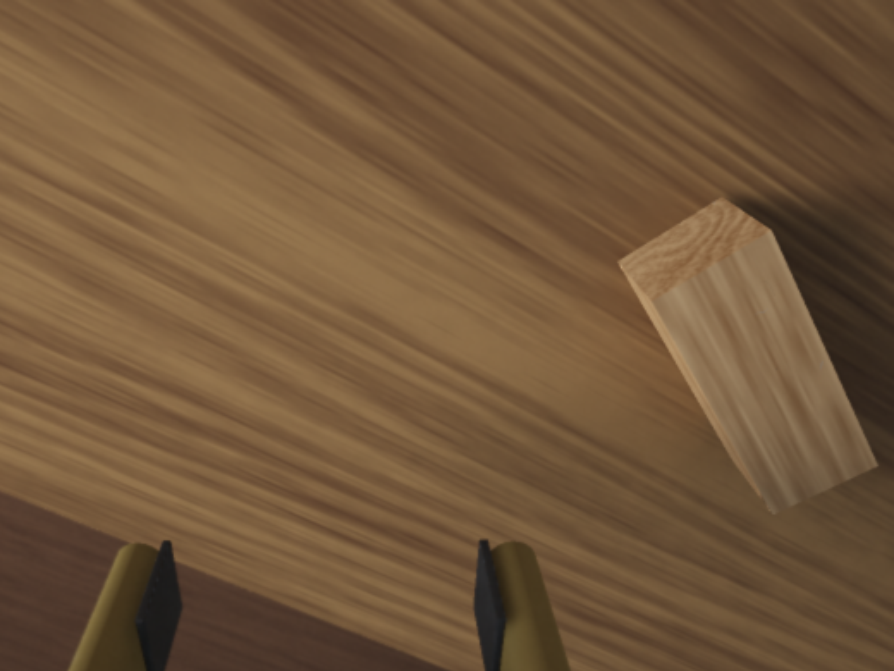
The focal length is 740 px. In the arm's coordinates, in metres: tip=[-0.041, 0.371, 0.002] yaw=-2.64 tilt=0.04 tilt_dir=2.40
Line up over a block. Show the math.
Block: pixel (750, 353)
Where the gripper would land: (331, 417)
Offset right in the picture ≈ 0.088 m
Offset up in the picture ≈ 0.028 m
Picture right, in the arm's axes = (cos(yaw), sin(yaw)) = (cos(-2.64), sin(-2.64)) = (-0.877, -0.481)
Picture up, in the arm's axes = (-sin(yaw), cos(yaw)) = (0.481, -0.877)
Move = offset right × picture right + offset up × picture up = 0.088 × (-0.877, -0.481) + 0.028 × (0.481, -0.877) = (-0.064, -0.067) m
New position = tip + move = (-0.041, 0.371) + (-0.064, -0.067) = (-0.105, 0.304) m
Distance to move = √((-0.064)² + (-0.067)²) = 0.093 m
Lined up before the move (within 0.02 m)? 0.093 ≥ 0.02, so no
